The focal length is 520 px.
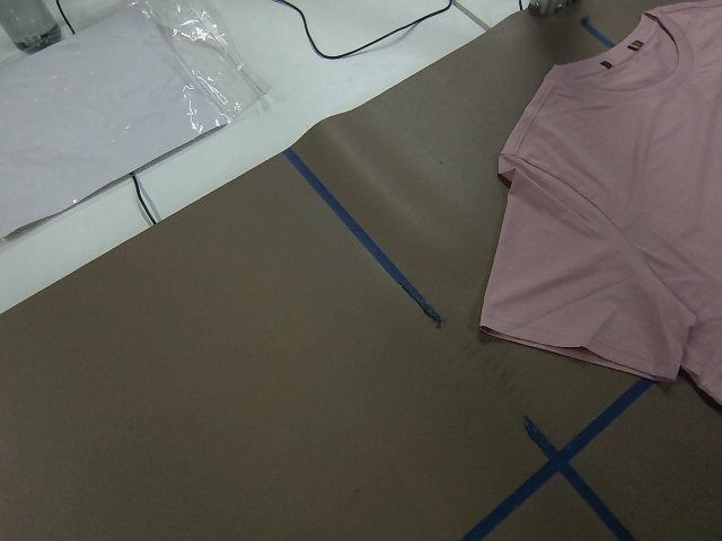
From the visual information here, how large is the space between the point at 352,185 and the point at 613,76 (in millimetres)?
334

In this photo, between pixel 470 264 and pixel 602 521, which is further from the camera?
pixel 470 264

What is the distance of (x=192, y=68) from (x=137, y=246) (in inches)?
14.64

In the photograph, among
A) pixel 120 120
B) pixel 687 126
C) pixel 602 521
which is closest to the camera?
pixel 602 521

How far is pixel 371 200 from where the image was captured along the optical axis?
1.765 feet

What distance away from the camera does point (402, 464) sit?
16.77 inches

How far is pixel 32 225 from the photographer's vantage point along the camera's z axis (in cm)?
65.4

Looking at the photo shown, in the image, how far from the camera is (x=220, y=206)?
53.9cm

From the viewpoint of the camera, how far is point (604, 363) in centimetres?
45.7

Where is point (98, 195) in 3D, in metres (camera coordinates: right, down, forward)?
(-0.338, -0.100, 0.674)

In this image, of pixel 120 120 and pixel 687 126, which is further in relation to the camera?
pixel 120 120

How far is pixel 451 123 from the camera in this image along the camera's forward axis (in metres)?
0.581

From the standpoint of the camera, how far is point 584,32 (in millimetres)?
638

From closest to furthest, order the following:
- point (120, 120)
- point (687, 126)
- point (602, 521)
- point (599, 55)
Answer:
point (602, 521) < point (687, 126) < point (599, 55) < point (120, 120)

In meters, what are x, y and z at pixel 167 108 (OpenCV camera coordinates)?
(-0.271, -0.231, 0.734)

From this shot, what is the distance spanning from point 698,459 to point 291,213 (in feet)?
1.373

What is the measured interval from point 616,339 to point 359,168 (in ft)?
0.981

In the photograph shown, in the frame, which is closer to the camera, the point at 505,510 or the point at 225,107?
the point at 505,510

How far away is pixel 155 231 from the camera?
52.9cm

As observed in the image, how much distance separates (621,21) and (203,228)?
22.00 inches

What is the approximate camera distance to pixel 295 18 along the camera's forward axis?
81.7cm

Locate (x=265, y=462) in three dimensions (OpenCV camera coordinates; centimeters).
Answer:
(-7.8, 15.5, 42.9)

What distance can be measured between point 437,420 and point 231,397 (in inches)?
6.96
